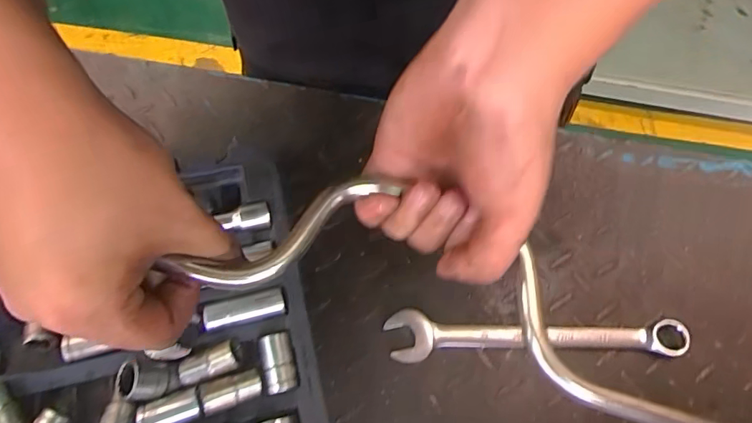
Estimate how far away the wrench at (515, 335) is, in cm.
40.4
